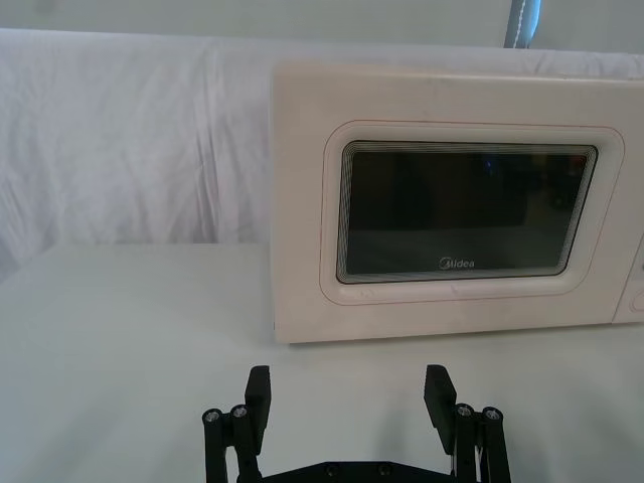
[request] What's the distance to the microwave door near x=302, y=202 from the camera position in m?
[reply] 0.315
[request] What's the z-distance of the point at x=74, y=171 from the camera in m?
[reply] 0.640
[request] Which has the larger distance to the camera, the point at x=425, y=332 or the point at x=530, y=158?
[reply] point at x=425, y=332
